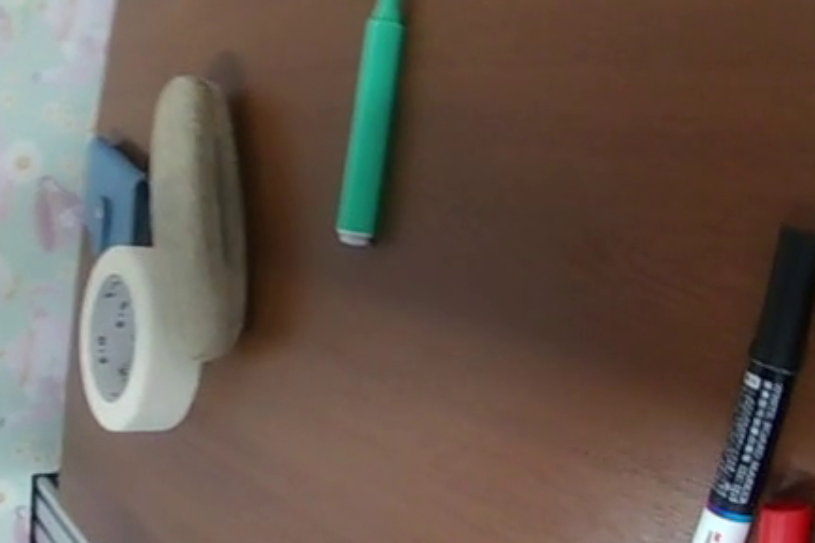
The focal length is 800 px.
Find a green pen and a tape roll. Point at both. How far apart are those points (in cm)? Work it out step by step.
Green pen: at (370, 121), depth ≈ 33.2 cm
Tape roll: at (139, 350), depth ≈ 45.1 cm
Gap in the image plane ≈ 16.2 cm
Depth gap = 45.1 − 33.2 = 11.9 cm
Distance = √(gap in the image plane² + depth gap²) = √(16.2² + 11.9²) = 20.1 cm
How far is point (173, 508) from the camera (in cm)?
49.0
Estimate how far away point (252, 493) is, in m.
0.41
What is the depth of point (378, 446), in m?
0.34
